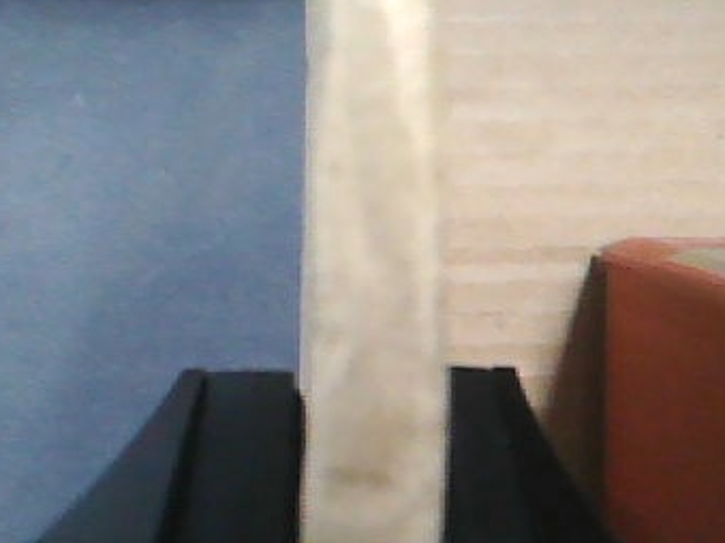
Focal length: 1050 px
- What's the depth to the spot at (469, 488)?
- Around 8.8 cm.
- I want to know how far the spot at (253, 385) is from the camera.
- Around 10.4 cm.
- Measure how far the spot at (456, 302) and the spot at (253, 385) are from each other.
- Around 15.2 cm.
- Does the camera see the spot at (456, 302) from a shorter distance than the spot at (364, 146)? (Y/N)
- N.
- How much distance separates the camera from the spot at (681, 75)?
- Around 25.5 cm.
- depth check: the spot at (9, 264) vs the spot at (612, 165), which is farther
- The spot at (9, 264).
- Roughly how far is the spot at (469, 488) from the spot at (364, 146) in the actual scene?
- Around 3.0 cm.
